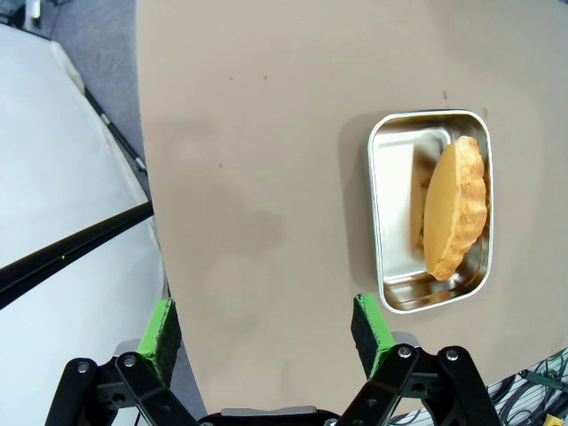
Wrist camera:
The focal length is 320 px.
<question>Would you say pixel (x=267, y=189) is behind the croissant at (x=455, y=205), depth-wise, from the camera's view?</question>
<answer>yep</answer>
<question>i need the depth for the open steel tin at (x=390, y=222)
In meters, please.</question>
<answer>Close to 0.320 m.</answer>
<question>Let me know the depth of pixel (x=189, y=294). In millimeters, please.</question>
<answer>About 338 mm.</answer>
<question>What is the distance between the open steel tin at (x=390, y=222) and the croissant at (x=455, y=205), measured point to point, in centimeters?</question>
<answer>They're about 8.1 cm apart.</answer>
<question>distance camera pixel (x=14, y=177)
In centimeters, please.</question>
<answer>The camera is 56.9 cm from pixel (x=14, y=177).</answer>
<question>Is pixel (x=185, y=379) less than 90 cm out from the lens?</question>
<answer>nope</answer>
